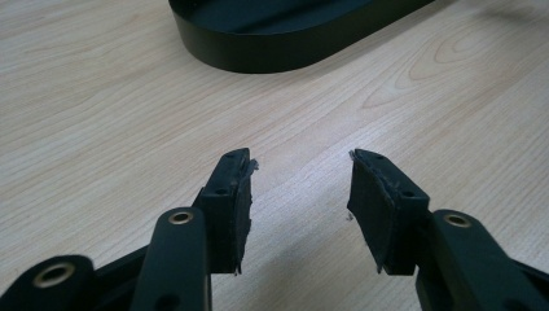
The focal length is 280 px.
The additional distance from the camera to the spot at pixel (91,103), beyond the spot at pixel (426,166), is 44 mm.
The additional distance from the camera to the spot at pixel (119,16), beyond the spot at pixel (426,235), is 199 mm.
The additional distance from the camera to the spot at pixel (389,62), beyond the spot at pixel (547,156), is 54 mm.
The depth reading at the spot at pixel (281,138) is 169 mm.
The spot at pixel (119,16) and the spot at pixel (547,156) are 347 mm apart.
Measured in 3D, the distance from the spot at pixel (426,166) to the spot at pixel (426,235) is 95 mm.
